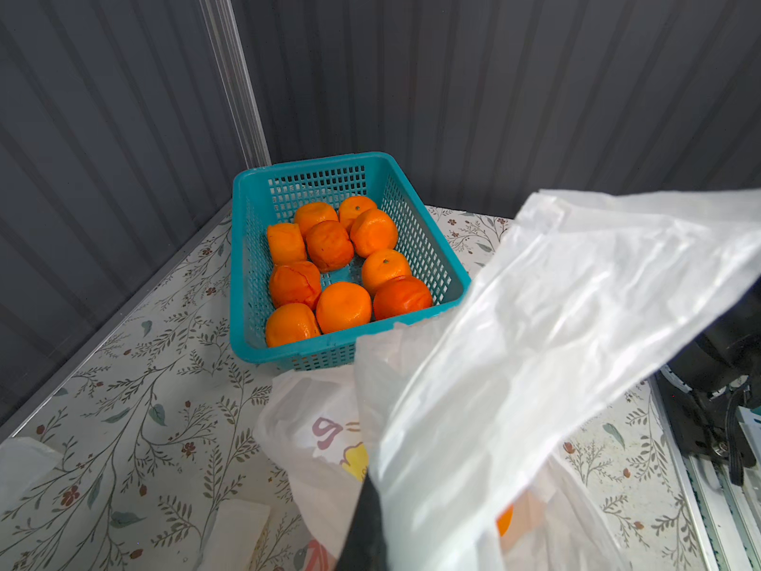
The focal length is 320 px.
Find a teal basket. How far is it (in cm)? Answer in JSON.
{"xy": [274, 189], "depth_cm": 53.9}
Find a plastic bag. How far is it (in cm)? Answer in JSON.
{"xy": [607, 278], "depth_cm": 6.4}
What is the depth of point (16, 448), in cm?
30.8
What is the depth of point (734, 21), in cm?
39.6
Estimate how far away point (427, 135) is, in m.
0.590
